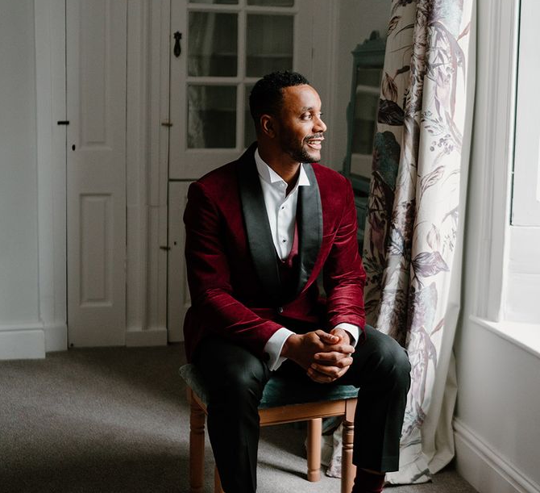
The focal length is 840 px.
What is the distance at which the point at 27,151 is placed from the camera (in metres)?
3.72

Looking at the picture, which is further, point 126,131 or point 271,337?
point 126,131

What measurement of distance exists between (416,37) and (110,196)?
188 centimetres

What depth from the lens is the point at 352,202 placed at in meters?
2.38

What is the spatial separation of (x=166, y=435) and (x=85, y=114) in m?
1.60

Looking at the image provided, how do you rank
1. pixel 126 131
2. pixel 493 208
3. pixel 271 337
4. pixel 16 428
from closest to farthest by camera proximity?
pixel 271 337
pixel 493 208
pixel 16 428
pixel 126 131

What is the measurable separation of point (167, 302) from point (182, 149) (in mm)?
742

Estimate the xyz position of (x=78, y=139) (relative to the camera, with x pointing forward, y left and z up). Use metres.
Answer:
(3.82, 0.87, 0.49)

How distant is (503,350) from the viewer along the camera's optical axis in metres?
2.46

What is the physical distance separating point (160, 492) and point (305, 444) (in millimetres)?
579

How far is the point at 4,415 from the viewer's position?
309 centimetres

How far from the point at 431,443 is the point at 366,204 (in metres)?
1.10

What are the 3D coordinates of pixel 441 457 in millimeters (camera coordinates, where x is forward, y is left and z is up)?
(2677, -547, -674)

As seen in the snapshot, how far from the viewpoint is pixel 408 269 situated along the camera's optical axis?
2.62 meters

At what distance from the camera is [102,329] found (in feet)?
13.1

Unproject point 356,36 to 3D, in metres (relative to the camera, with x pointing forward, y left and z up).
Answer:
(3.81, -0.40, 0.96)

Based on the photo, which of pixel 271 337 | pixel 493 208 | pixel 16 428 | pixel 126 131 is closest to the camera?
pixel 271 337

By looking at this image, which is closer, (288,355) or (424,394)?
(288,355)

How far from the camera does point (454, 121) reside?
2.49 metres

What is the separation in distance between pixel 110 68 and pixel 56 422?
1629mm

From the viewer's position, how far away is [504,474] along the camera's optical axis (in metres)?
2.41

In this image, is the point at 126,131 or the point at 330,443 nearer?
the point at 330,443

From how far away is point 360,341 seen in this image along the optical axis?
2221 mm
